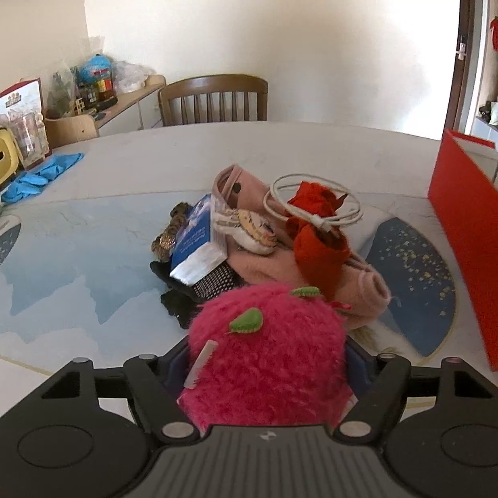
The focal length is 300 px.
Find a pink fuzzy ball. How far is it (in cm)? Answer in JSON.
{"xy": [282, 374], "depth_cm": 11.2}
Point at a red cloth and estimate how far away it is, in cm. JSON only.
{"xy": [322, 253], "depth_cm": 19.0}
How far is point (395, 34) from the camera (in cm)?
86.0
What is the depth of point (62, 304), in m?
0.259
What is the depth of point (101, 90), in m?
0.894
